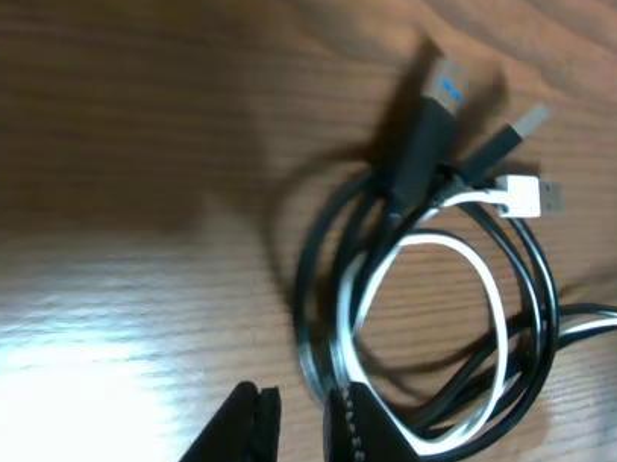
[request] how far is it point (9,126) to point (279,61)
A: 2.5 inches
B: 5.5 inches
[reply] A
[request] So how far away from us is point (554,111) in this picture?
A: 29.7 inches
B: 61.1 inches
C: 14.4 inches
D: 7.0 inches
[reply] D
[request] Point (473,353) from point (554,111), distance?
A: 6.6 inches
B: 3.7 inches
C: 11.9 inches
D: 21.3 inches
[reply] B
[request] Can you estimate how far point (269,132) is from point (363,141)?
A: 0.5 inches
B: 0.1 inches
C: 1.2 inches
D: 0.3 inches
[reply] C
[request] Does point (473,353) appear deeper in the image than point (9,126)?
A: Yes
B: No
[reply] A
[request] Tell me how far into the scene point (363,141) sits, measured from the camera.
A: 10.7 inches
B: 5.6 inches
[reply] B
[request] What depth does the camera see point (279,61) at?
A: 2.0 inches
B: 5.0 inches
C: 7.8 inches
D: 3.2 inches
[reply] B
